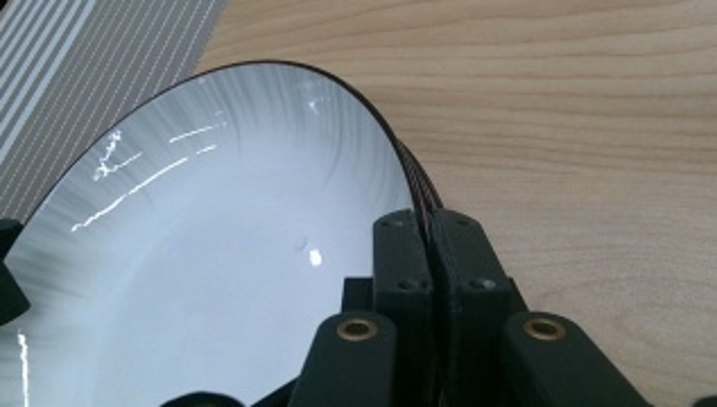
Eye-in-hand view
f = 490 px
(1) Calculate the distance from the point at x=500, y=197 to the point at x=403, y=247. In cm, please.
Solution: Around 8.2cm.
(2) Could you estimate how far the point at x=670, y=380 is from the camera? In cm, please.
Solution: Around 11.6cm.
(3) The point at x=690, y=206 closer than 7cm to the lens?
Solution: Nope.
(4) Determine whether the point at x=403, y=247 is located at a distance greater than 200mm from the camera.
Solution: Nope.
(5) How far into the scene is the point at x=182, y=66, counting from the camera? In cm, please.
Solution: Around 28.8cm.
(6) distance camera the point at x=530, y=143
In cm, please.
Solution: Around 16.4cm.
